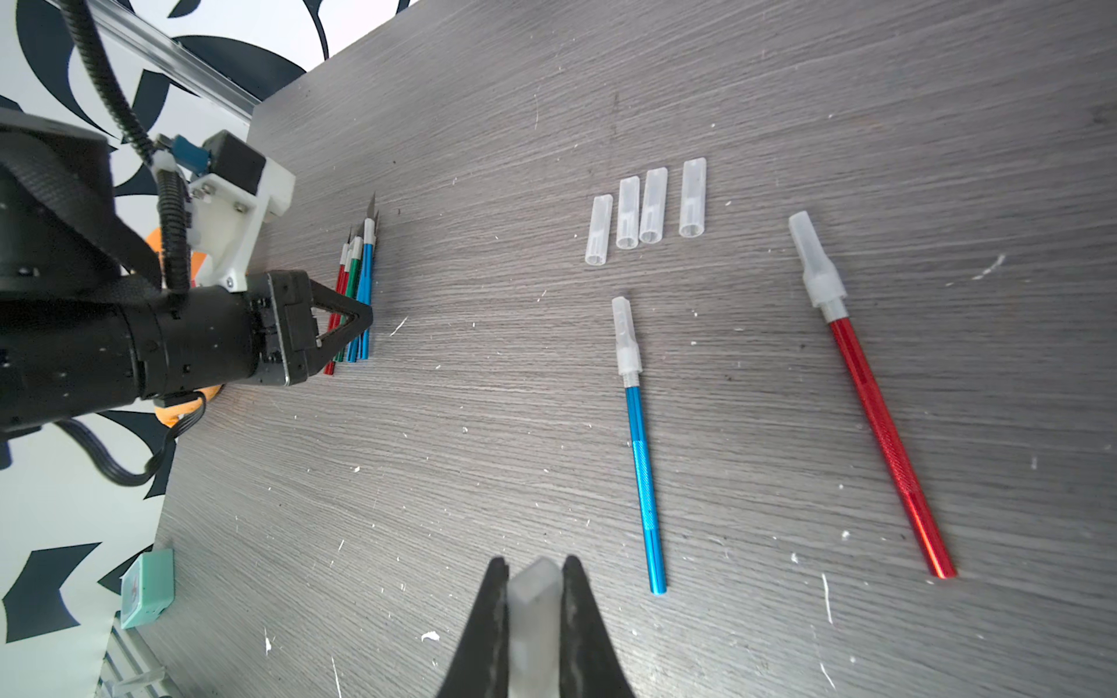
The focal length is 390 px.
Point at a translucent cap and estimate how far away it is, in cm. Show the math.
Location: (820, 274)
Endpoints: (794, 214), (837, 318)
Size in pixels = √((837 − 794)² + (318 − 214)²) = 113 px
Real size ≈ 4.8 cm
Depth = focal length × real size ÷ size in pixels = 390 × 4.8 ÷ 113 = 16.6 cm
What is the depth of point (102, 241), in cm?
16.5
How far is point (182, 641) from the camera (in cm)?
43.7
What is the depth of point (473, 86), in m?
0.347
